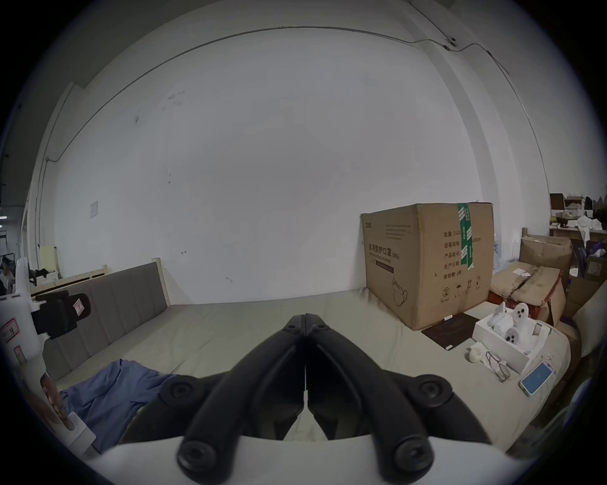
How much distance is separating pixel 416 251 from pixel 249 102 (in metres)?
1.447

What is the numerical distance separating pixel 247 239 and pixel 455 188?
175.4 cm

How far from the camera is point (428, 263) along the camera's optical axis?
550 mm

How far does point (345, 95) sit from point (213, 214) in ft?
4.375

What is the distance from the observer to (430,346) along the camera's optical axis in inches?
17.83

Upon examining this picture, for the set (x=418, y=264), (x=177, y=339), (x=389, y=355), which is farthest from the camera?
(x=177, y=339)

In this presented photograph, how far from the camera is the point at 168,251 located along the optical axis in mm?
1103

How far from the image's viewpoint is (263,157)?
3.568ft

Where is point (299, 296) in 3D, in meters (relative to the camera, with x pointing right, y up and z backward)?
(-0.023, -0.353, -1.135)

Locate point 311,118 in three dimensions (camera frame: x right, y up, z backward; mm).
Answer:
(60, 878, -1076)

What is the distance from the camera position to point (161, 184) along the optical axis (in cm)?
106.1

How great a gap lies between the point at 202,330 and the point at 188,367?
0.966 feet

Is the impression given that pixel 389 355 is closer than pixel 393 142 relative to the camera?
Yes

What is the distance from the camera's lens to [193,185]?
1078 mm

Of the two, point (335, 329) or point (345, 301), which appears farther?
point (345, 301)

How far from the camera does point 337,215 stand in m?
1.138

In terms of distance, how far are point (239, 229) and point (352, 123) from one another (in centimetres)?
109.9

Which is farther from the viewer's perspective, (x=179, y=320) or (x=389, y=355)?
(x=179, y=320)

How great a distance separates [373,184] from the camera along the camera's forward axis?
113.0 centimetres

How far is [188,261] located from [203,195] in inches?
18.91

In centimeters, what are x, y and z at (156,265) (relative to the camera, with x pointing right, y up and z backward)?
(-110.1, -17.0, -104.8)

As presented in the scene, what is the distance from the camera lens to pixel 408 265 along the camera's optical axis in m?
0.630

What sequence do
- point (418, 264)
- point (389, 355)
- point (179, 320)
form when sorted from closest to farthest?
point (389, 355) → point (418, 264) → point (179, 320)
